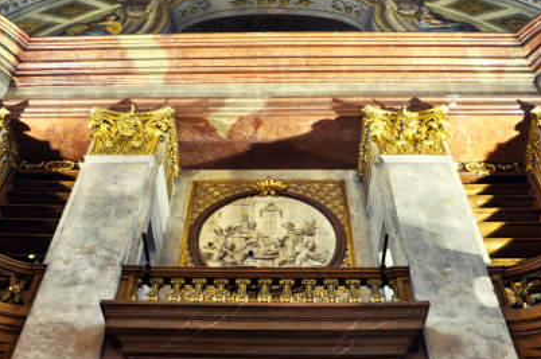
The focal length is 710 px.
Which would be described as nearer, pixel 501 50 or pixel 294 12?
pixel 501 50

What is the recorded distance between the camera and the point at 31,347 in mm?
5445

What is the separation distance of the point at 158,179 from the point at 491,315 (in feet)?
12.7

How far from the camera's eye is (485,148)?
29.1 feet

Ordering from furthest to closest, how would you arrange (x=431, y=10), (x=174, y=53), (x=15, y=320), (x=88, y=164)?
(x=431, y=10)
(x=174, y=53)
(x=88, y=164)
(x=15, y=320)

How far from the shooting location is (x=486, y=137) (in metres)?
8.80

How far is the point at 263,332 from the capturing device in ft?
18.1

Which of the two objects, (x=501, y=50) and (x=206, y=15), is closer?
(x=501, y=50)

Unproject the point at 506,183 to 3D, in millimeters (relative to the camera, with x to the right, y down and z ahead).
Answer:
(2882, 50, 8710)

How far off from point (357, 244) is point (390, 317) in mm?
2360

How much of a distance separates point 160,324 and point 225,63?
172 inches

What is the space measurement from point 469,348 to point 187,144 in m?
4.60

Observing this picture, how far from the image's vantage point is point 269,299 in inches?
234

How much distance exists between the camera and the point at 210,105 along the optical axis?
866 cm

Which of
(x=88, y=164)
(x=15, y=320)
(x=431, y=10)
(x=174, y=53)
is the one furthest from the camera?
(x=431, y=10)

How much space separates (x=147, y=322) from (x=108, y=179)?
227cm

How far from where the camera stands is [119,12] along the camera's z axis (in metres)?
11.0

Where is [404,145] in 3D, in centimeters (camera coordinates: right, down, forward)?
(148, -37, 788)

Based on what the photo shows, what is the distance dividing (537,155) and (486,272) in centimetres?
275

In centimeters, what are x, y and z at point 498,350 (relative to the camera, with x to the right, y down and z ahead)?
(176, 132, 550)

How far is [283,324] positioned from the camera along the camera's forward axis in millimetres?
5543

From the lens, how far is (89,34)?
403 inches

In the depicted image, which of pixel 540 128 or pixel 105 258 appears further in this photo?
pixel 540 128
